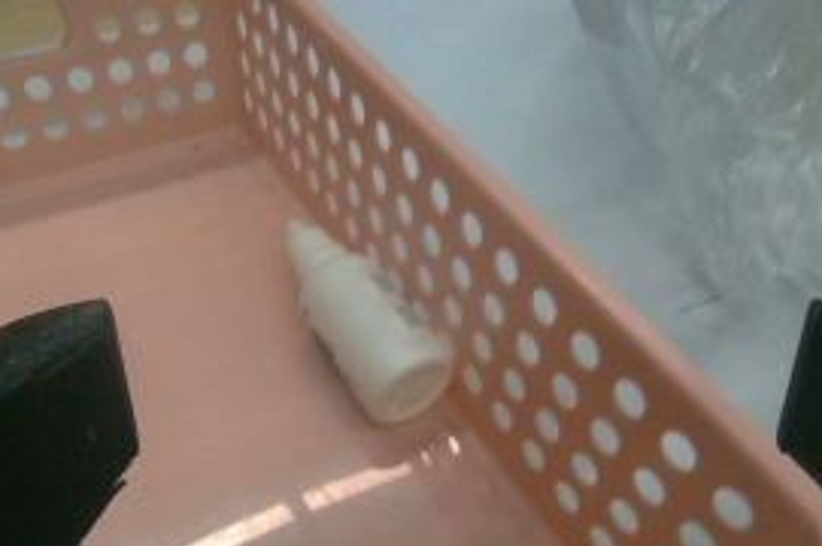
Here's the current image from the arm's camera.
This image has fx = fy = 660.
**Question:** What width must the gripper clear to close on the small white bottle, in centimeters? Format: JSON
**Answer:** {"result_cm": 3.1}

**Question:** Distance of the small white bottle from the lens, in centimeters? Format: JSON
**Answer:** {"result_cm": 19.8}

